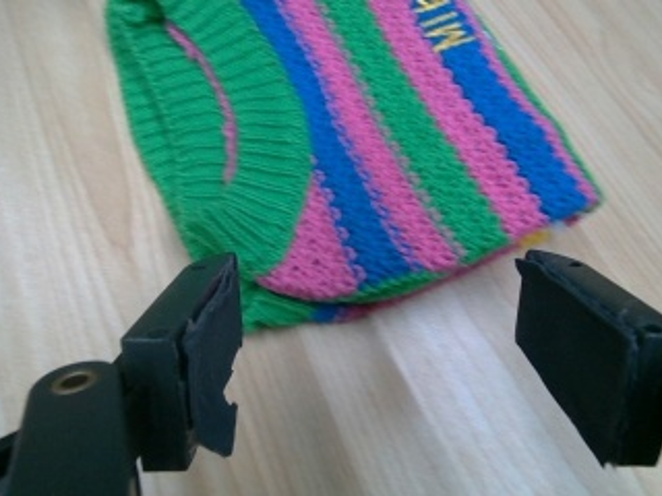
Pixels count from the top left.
**Question:** Is pixel (247, 364) less than 80 mm away from where the picture was taken? Write 1 for yes and 0 for no.
**Answer:** 0

**Question:** Could you tell me how far apart the striped knit near (360, 145) and pixel (220, 100) really are?
**Answer:** 50 mm

**Question:** Depth comparison between pixel (265, 422) and pixel (445, 81): which is farther?
**Answer:** pixel (445, 81)

**Question:** Give the depth of the striped knit near (360, 145) relative to the camera.
**Answer:** 142 mm

**Question:** distance camera pixel (218, 73)
**Answer:** 153 mm

**Question:** In this image, is pixel (381, 364) over 200 mm away from the camera? Write 1 for yes and 0 for no.
**Answer:** 0

